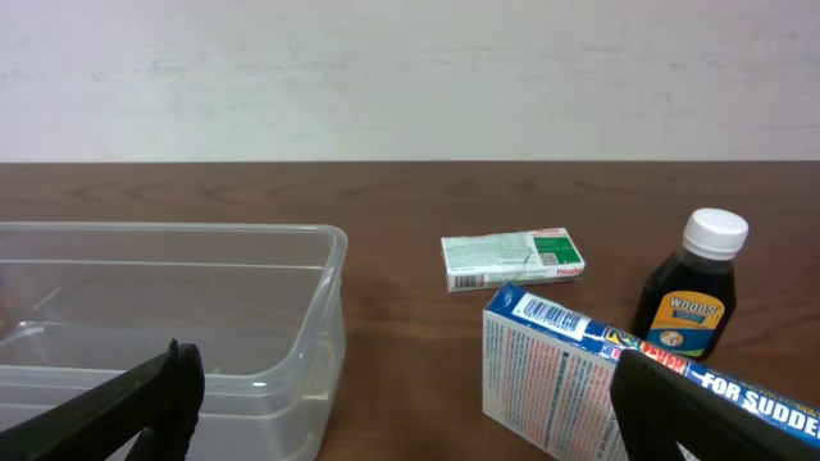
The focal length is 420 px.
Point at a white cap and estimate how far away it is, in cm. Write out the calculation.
Position in the image: (715, 231)
Endpoints: (707, 258), (722, 210)
Span in the image = √((722 − 707)² + (258 − 210)²) = 50 px
Actual span ≈ 3.1 cm
Distance = focal length × actual span / span in the image = 420 × 3.1 / 50 = 26.0 cm
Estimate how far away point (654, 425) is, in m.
0.081
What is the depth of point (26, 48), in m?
0.565
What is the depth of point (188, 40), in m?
0.535
